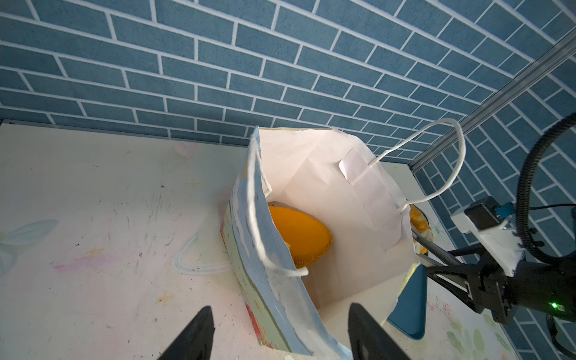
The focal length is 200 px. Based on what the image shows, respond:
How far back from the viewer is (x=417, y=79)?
500 millimetres

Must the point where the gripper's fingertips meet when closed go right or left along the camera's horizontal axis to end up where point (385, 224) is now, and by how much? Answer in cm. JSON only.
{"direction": "right", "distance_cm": 12.1}

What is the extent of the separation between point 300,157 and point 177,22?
0.933 ft

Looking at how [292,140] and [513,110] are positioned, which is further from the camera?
[513,110]

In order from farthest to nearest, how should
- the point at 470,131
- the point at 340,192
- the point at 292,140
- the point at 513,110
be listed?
the point at 470,131
the point at 513,110
the point at 340,192
the point at 292,140

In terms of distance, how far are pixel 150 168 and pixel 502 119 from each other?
3.218 feet

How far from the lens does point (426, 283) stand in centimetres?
52.4

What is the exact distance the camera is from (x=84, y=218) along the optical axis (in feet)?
1.173

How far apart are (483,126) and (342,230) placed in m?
0.718

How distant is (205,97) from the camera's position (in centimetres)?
43.0

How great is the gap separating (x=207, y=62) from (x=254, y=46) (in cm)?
9.1

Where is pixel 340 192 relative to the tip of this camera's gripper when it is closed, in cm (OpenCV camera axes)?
(8.1, -5.5, 17.3)

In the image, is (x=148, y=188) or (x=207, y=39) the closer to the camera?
(x=207, y=39)

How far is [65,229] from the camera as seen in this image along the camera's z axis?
0.341m

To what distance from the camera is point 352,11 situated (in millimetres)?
350

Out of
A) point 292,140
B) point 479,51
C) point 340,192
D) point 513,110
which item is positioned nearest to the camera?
point 292,140

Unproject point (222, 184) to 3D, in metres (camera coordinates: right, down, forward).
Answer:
(-0.139, -0.026, 0.483)

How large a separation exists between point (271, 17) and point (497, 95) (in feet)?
2.323

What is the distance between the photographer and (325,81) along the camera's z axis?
1.481 ft

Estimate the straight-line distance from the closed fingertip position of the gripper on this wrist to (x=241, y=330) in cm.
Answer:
31.3

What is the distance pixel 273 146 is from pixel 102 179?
0.383m

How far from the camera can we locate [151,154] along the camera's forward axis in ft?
1.509

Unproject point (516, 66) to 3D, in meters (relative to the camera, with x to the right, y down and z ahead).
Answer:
(0.615, -0.316, 0.529)

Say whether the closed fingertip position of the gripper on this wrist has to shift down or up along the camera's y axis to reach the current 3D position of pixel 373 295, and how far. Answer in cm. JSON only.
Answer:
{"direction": "down", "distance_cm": 5.4}

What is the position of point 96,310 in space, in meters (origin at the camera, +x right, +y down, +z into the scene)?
(-0.279, 0.161, 0.305)

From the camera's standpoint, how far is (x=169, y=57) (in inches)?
13.96
